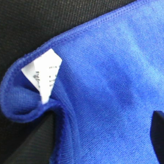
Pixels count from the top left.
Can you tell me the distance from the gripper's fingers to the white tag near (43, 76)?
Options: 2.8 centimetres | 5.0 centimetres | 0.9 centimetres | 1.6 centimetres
5.0 centimetres

